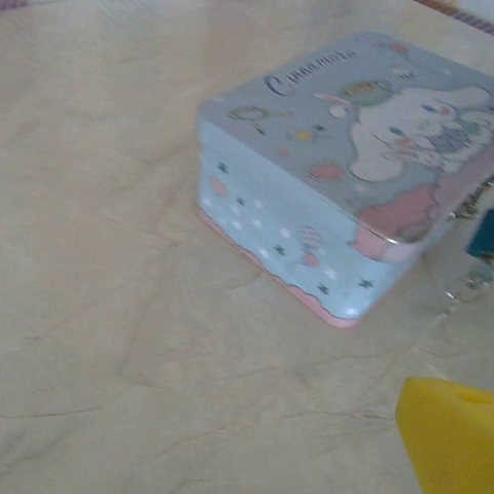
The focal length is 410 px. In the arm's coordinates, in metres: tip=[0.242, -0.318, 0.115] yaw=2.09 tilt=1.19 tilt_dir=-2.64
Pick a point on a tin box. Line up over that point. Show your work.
Tin box: pixel (350, 125)
Going straight down, the gripper lands at: (180, 493)
Offset right in the image ≈ 0.083 m
Offset up in the image ≈ 0.151 m
Image right, in the arm's axes = (cos(yaw), sin(yaw)) = (cos(2.09), sin(2.09)) = (-0.496, 0.868)
Image up, in the arm's axes = (-sin(yaw), cos(yaw)) = (-0.868, -0.496)
Move = offset right × image right + offset up × image up = 0.083 × (-0.496, 0.868) + 0.151 × (-0.868, -0.496) = (-0.172, -0.003) m
Target = tip + move = (0.242, -0.318) + (-0.172, -0.003) = (0.070, -0.321) m
Length of the move = √((-0.172)² + (-0.003)²) = 0.172 m
Already lined up (within 0.02 m)? 0.172 ≥ 0.02, so no
